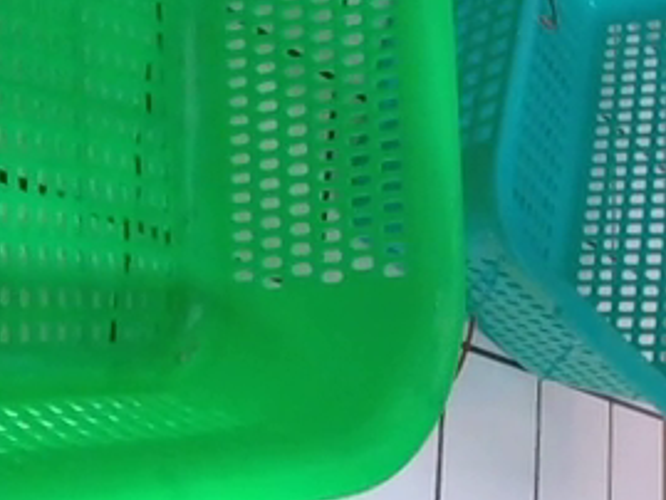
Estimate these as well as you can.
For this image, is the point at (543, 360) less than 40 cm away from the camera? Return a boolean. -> false
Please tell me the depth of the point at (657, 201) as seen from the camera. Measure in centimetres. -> roughly 59.1 cm
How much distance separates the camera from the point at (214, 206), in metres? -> roughly 0.371 m
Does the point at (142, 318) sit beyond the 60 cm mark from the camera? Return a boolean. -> false
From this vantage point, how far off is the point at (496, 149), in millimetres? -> roughly 352 mm
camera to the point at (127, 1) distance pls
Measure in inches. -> roughly 14.3 in
